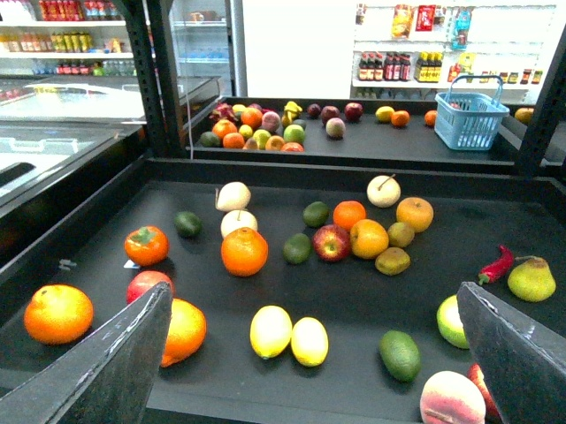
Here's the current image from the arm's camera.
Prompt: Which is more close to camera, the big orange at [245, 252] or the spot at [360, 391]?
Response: the spot at [360, 391]

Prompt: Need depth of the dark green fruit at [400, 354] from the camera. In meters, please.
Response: roughly 0.514 m

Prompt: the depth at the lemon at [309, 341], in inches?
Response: roughly 21.4 in

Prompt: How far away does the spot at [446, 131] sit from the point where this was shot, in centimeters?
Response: roughly 139.1 cm

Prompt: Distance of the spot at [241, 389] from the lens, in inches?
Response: roughly 20.3 in

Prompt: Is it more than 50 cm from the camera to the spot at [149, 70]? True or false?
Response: true

